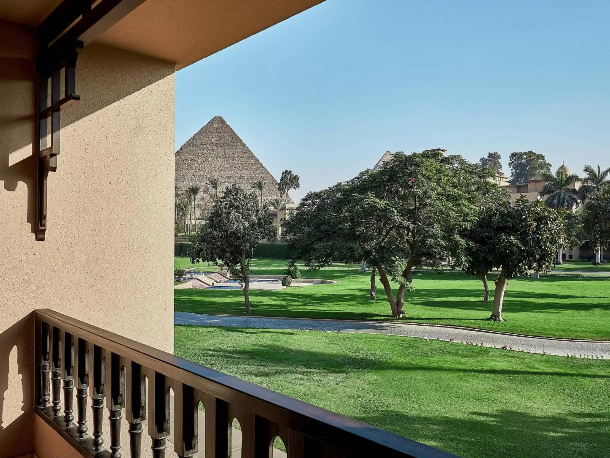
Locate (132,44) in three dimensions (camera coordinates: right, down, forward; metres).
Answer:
(-0.64, -0.68, 1.77)

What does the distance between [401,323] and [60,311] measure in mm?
11660

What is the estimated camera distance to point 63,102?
56.0 inches

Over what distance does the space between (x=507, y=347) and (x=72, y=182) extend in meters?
10.4

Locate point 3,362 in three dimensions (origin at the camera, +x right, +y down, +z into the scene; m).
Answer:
(-1.00, 0.44, 1.58)

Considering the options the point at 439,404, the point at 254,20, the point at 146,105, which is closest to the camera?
the point at 254,20

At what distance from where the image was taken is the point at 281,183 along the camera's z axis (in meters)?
52.4

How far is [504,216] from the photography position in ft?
37.8

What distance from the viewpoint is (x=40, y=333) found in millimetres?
1608

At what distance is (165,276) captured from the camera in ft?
6.51

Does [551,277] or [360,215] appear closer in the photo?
[360,215]

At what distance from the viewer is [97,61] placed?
1.76 meters

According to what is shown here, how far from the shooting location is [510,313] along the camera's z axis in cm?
1402

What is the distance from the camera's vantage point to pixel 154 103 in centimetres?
195

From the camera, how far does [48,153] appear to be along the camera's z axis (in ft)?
5.16

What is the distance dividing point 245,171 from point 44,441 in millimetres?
61234

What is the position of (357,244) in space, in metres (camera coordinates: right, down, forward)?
(1.30, 0.39, 12.03)

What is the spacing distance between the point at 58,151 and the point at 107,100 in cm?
33

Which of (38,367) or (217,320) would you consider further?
(217,320)

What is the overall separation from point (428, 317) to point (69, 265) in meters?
12.7

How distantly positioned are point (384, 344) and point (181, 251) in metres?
23.9

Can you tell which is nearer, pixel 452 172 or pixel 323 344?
pixel 323 344

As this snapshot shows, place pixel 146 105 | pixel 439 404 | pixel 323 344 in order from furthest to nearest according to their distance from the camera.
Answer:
pixel 323 344 → pixel 439 404 → pixel 146 105
